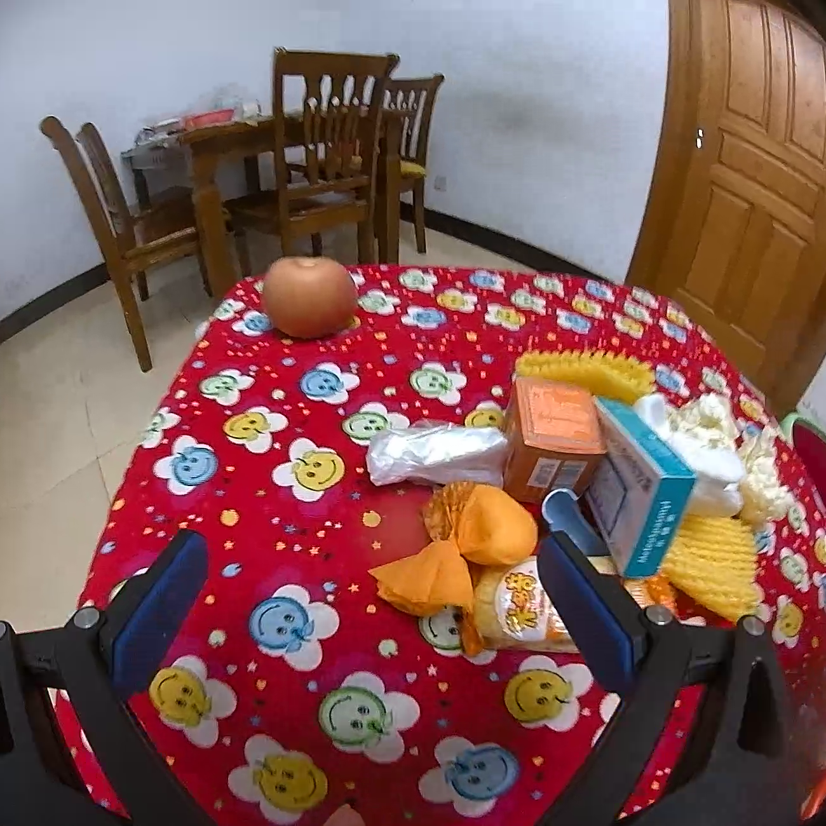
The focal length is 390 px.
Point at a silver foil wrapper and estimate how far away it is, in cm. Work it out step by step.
Position in the image: (435, 453)
Opposite edges: (436, 484), (437, 424)
Apparent size = sqrt((437 - 436)^2 + (484 - 424)^2) = 60 px
True size ≈ 3.0 cm
Depth = focal length * true size / apparent size = 390 * 3.0 / 60 = 19.5 cm
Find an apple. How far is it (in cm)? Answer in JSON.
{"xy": [310, 295], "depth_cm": 27.6}
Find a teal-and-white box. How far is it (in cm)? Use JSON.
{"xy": [644, 489], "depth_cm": 12.1}
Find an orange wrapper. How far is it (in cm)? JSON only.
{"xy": [469, 541], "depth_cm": 14.9}
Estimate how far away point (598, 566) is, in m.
0.138
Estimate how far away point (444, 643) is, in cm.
14.4
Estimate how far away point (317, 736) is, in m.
0.114
